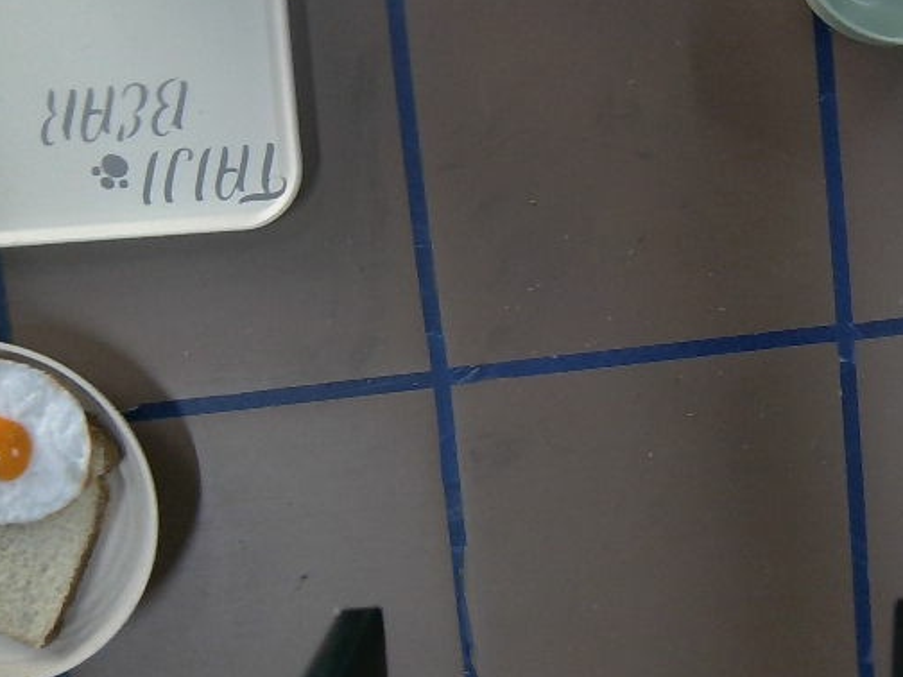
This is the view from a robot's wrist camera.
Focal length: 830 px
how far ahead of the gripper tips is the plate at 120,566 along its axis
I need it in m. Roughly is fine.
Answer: roughly 0.31 meters
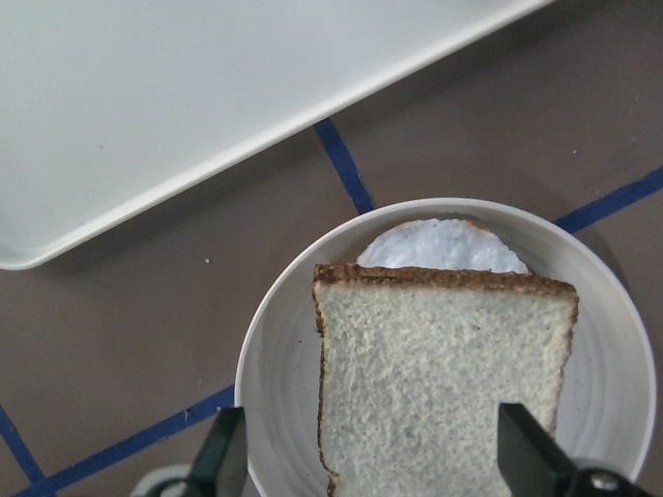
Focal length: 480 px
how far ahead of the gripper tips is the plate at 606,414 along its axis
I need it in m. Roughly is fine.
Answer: roughly 0.08 meters
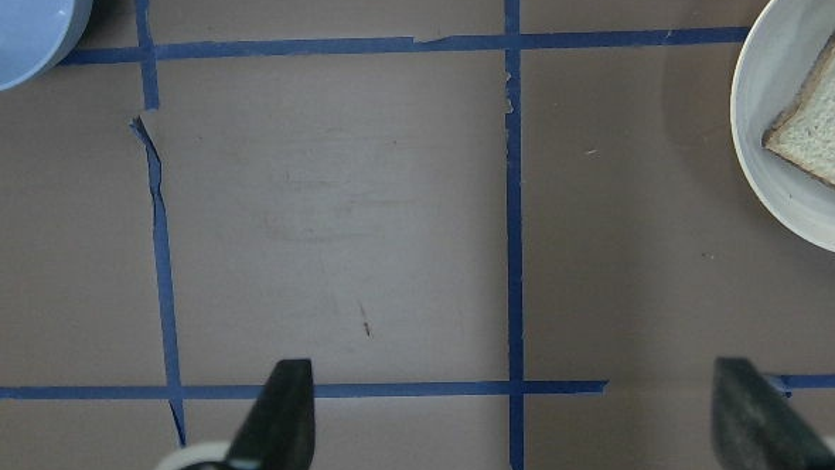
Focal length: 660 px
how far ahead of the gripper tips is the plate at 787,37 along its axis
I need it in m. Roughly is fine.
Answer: roughly 0.27 meters
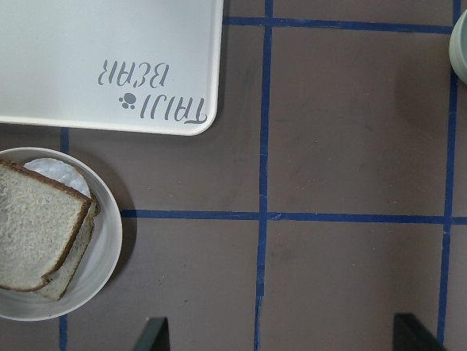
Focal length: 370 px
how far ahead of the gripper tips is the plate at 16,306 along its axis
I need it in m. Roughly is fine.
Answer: roughly 0.28 meters
